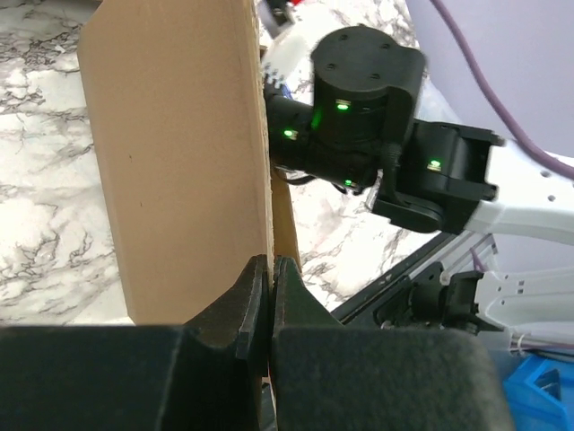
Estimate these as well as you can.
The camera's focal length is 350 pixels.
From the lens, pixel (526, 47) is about 61 cm away.
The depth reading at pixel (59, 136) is 34 cm.
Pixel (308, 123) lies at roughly 28 cm from the camera.
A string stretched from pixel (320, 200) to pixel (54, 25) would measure 37 cm.
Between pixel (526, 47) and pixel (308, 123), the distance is 56 cm.
